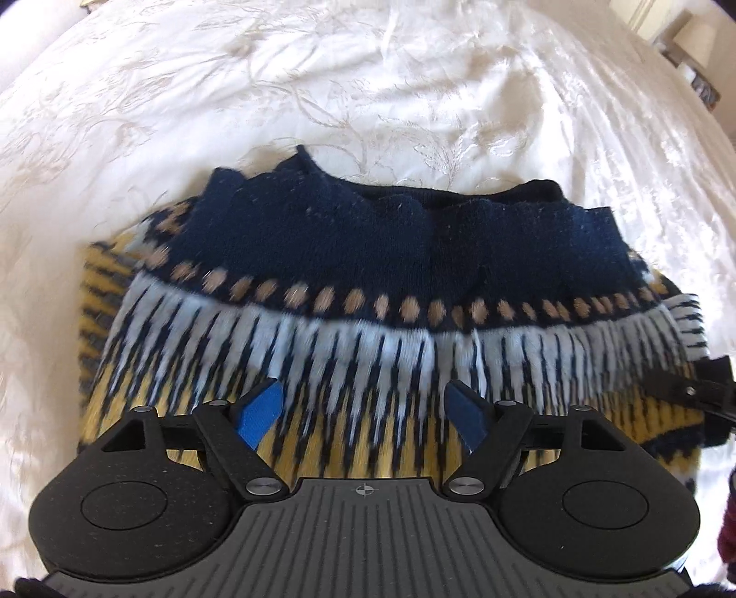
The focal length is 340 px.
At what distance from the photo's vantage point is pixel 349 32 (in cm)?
27.7

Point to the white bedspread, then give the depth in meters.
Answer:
(368, 92), 0.234 meters

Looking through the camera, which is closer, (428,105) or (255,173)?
(255,173)

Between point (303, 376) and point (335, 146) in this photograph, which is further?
point (335, 146)

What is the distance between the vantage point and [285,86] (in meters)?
0.222

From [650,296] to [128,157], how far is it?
390 millimetres

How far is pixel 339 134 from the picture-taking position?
212mm

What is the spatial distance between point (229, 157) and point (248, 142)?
1.7 cm

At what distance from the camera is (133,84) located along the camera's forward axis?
0.691 ft

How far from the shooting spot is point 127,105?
200 mm

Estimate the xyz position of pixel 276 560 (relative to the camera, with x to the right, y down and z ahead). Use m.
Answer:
(-0.014, 0.040, 0.042)

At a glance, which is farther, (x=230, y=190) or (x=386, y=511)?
(x=230, y=190)

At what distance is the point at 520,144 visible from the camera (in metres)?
0.236

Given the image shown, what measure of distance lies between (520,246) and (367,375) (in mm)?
119

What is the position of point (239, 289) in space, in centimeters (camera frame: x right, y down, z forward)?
(-6.0, -0.9, 15.8)

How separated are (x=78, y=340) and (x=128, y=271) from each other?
4.8 centimetres

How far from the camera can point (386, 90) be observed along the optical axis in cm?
24.0

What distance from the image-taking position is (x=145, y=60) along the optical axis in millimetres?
226

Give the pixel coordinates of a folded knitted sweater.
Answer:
(368,257)
